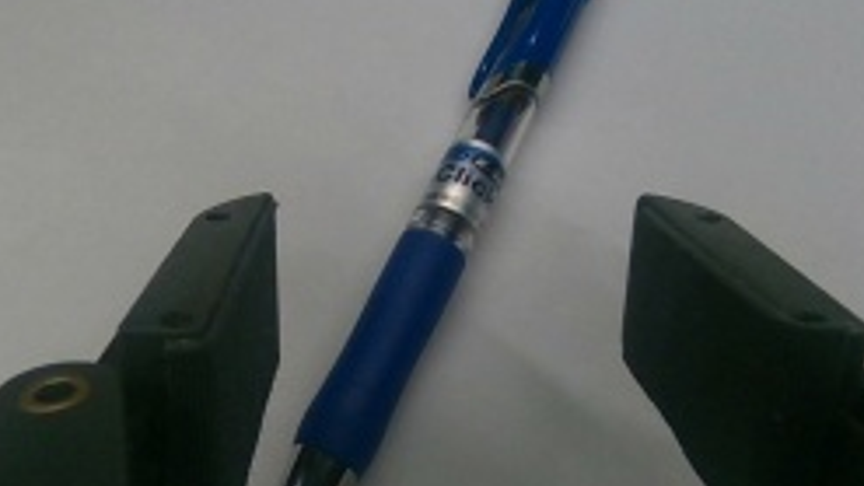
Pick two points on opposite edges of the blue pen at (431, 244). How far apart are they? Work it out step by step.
Real size: about 1.1 cm
Edge pixels: (405, 231), (464, 260)
Apparent size = sqrt((464 - 405)^2 + (260 - 231)^2) = 66 px
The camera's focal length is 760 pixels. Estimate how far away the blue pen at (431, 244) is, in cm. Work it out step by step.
Distance from the camera = focal length * real size / apparent size = 760 * 1.1 / 66 = 12.7 cm
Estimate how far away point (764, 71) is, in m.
0.15
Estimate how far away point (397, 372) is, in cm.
11.3
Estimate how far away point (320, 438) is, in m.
0.11
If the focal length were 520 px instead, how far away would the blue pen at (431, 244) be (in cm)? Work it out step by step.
Distance from the camera = focal length * real size / apparent size = 520 * 1.1 / 66 = 8.7 cm
